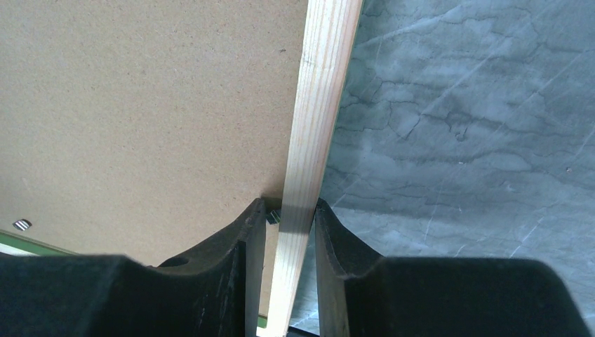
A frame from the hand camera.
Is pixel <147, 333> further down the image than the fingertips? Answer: Yes.
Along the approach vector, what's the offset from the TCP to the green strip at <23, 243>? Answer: 26 mm more.
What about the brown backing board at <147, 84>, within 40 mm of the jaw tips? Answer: no
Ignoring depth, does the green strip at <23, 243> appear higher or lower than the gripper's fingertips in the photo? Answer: The green strip at <23, 243> is lower in the photo.
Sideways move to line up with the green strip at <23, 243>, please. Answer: Maybe 218 mm to the left.
